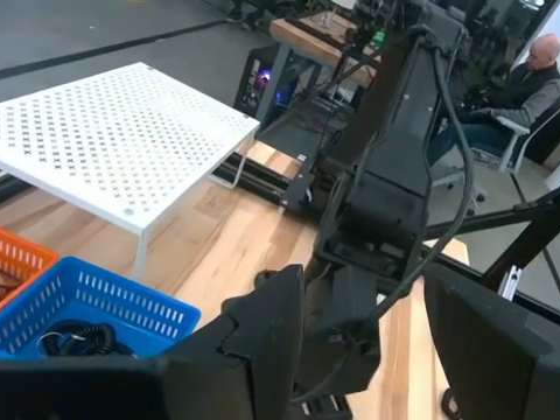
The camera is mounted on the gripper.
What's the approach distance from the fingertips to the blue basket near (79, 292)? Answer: 25.7 centimetres
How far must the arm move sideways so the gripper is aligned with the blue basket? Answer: Left 29.0 centimetres
